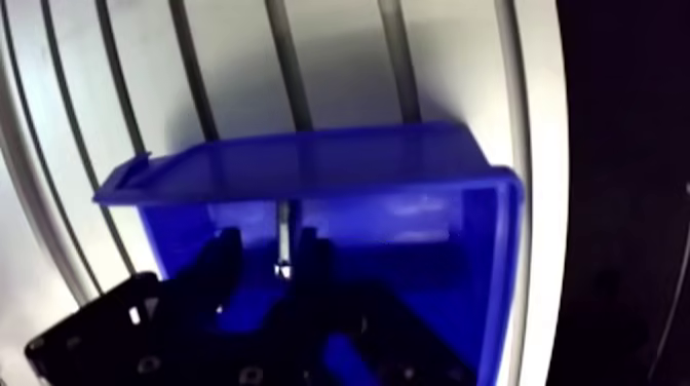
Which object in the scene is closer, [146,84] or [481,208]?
[481,208]

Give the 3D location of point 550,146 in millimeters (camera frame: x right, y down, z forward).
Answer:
(98, -27, 165)

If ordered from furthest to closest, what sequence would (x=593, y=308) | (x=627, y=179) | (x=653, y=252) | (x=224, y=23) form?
(x=593, y=308), (x=653, y=252), (x=627, y=179), (x=224, y=23)

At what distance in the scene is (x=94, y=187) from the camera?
0.224 meters

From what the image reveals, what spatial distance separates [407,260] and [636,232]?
130.6 centimetres

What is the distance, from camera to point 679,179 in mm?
951

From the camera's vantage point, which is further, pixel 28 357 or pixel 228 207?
pixel 228 207

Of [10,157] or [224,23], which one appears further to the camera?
[10,157]

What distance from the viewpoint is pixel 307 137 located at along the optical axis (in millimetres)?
175

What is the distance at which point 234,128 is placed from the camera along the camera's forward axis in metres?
0.188

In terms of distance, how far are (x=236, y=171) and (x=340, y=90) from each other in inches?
2.54

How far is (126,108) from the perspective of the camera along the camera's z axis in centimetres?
19.7

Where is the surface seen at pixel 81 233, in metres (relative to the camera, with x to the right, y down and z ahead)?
(-0.188, 0.022, 0.241)

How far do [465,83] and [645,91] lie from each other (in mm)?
1149

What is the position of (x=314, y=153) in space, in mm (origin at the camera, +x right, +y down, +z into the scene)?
(-10, -19, 147)

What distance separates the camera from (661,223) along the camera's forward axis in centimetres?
102.7

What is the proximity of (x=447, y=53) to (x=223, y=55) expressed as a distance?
104 mm

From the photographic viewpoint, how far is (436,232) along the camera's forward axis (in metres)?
0.192

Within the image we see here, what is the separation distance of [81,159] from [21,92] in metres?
0.079

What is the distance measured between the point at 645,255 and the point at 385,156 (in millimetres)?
1453

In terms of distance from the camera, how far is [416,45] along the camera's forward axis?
0.158 m

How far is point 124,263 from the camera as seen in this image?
24.4cm

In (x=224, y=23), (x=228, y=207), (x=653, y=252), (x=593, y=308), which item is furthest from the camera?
(x=593, y=308)
